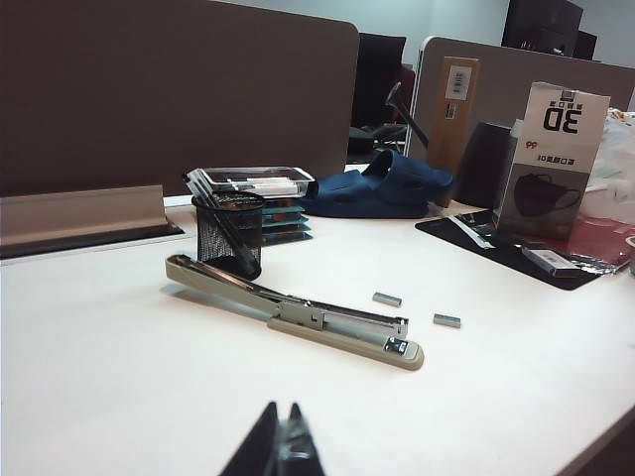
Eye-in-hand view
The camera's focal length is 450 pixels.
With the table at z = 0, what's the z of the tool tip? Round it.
~19 centimeters.
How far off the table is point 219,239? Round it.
~5 centimeters.
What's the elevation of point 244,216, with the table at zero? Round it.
~8 centimeters.
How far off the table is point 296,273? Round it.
~0 centimeters.
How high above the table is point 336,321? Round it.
~2 centimeters.
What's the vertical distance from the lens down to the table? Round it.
~26 centimeters.
